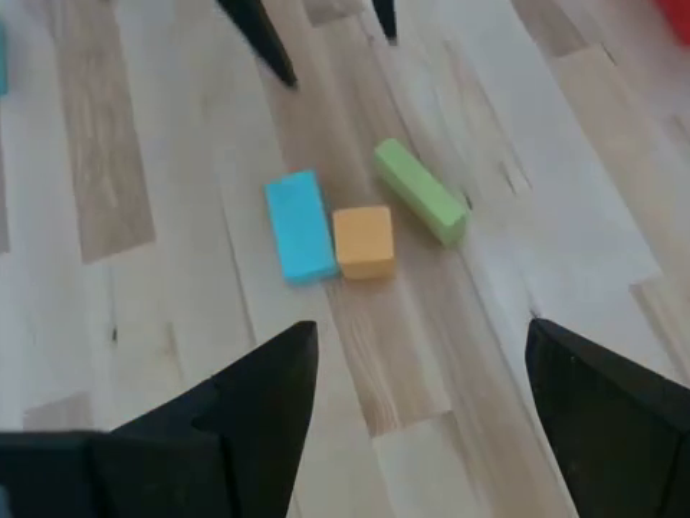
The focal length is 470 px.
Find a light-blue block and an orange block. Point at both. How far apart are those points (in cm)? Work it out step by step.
Light-blue block: pixel (292, 194), depth ≈ 25.9 cm
Orange block: pixel (365, 253), depth ≈ 23.0 cm
Difference in the image plane ≈ 5.4 cm
Depth difference = 25.9 - 23.0 = 2.9 cm
Total distance = √(difference in the image plane² + depth difference²) = √(5.4² + 2.9²) = 6.1 cm
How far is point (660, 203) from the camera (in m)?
0.257
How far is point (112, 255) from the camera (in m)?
0.274
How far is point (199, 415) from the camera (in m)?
0.062
